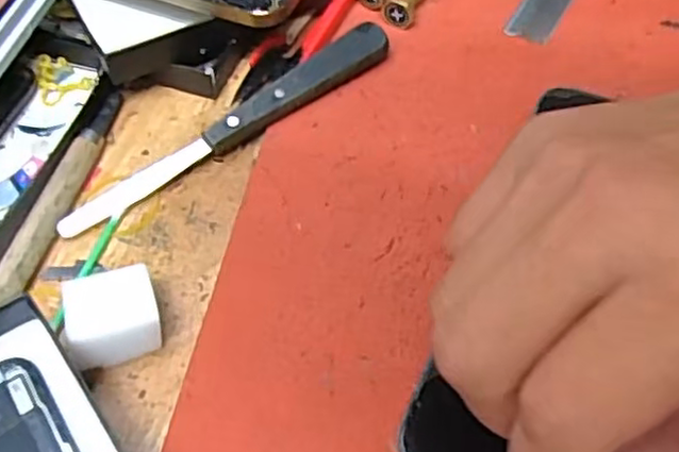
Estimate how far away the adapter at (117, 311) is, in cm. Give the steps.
Opposite edges: (59, 335), (159, 312)
True size ≈ 3.2 cm
Apparent size = √((159 - 59)² + (335 - 312)²) = 103 px
Focal length ≈ 730 px
Distance = focal length × true size / apparent size = 730 × 3.2 / 103 = 22.7 cm
